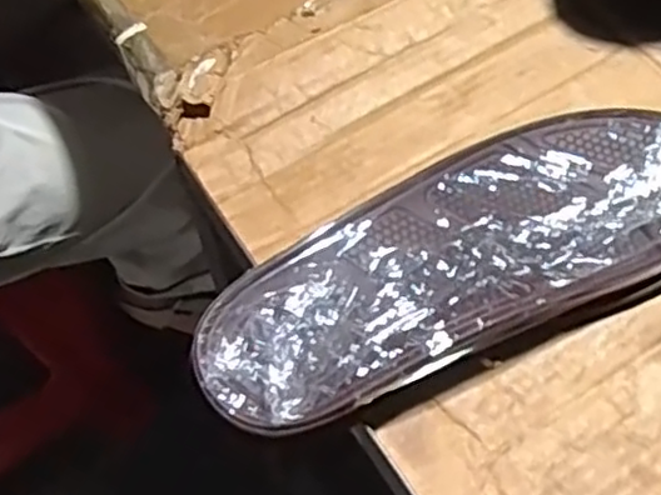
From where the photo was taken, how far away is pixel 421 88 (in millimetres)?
447

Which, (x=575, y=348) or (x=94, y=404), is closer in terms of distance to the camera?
(x=575, y=348)

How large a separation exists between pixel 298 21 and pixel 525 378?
9.17 inches

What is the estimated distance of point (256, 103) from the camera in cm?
43.7

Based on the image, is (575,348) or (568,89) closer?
(575,348)

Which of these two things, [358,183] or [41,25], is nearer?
[358,183]

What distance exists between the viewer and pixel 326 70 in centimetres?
44.5

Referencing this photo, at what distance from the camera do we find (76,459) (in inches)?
42.27

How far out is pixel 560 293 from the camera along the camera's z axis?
0.355 metres

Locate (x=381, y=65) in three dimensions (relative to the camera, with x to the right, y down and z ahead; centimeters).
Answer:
(2.8, -10.3, 45.1)

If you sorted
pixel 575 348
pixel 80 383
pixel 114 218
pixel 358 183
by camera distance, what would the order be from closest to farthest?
pixel 575 348 < pixel 358 183 < pixel 114 218 < pixel 80 383

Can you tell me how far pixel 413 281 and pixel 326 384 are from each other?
0.204ft

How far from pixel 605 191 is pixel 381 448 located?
164mm

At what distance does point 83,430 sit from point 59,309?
0.691 ft

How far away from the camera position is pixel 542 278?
359 mm

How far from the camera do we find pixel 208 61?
1.441ft

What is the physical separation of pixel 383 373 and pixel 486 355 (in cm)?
6.2

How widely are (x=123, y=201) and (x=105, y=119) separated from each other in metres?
0.072

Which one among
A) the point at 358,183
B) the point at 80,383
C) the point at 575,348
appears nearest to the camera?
the point at 575,348

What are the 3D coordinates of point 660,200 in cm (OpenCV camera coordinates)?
(15.6, -2.2, 38.6)

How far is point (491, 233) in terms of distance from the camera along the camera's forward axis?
37.6 cm

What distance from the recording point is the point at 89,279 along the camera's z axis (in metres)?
0.937

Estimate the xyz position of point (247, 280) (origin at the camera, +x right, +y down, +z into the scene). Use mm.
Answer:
(-37, 15, 361)
